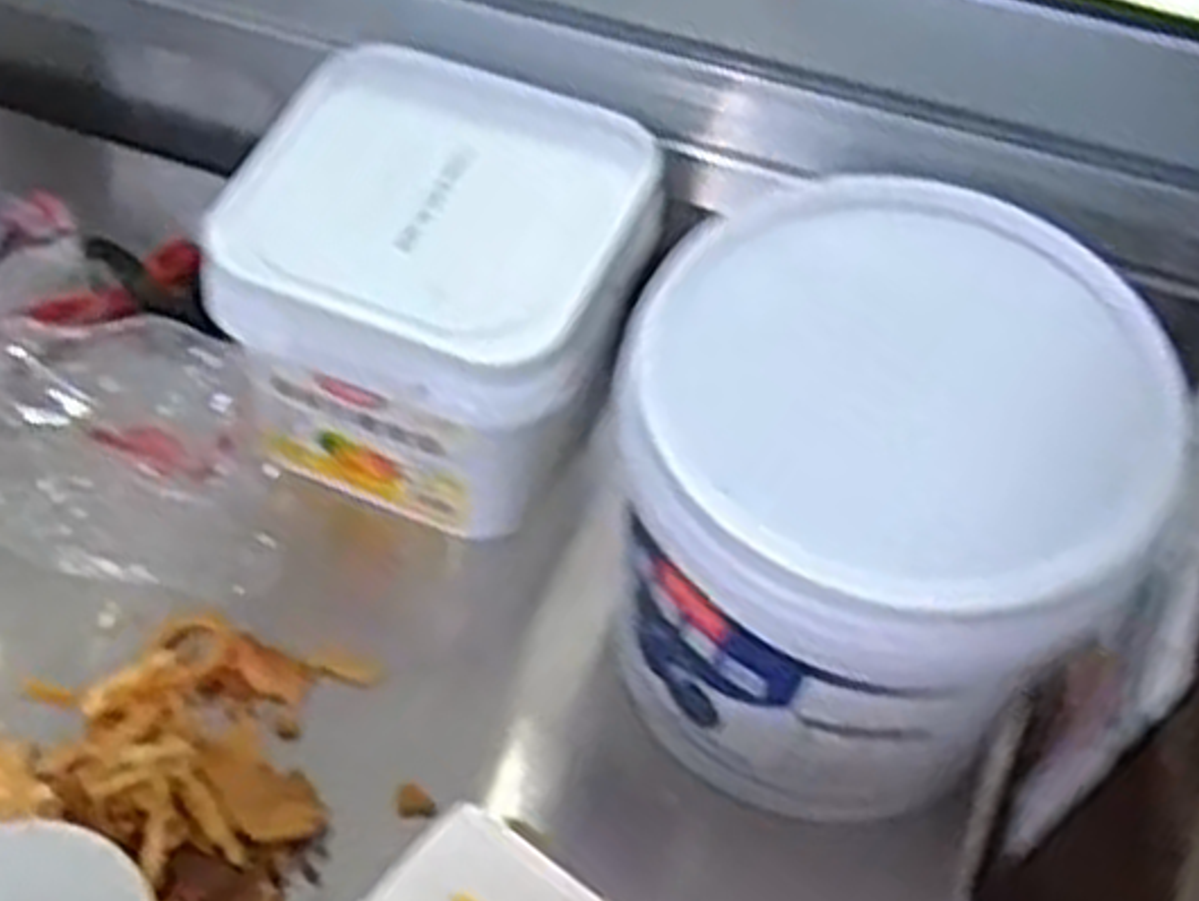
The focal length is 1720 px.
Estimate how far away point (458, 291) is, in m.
0.742
